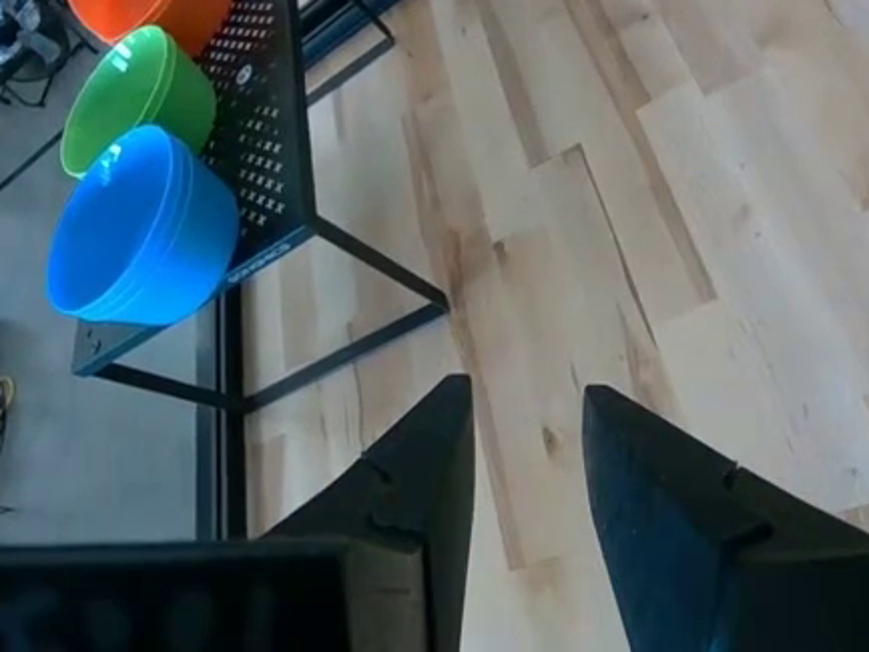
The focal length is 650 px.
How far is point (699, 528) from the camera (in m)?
0.064
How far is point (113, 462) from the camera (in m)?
2.136
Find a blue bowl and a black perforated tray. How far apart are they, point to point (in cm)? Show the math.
Blue bowl: pixel (115, 229), depth ≈ 42.1 cm
Black perforated tray: pixel (257, 147), depth ≈ 42.2 cm
Difference in the image plane ≈ 10.7 cm
Depth difference = 42.2 - 42.1 = 0.1 cm
Straight-line distance = sqrt(difference in the image plane^2 + depth difference^2) = sqrt(10.7^2 + 0.1^2) = 10.7 cm
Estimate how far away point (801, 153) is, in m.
0.382
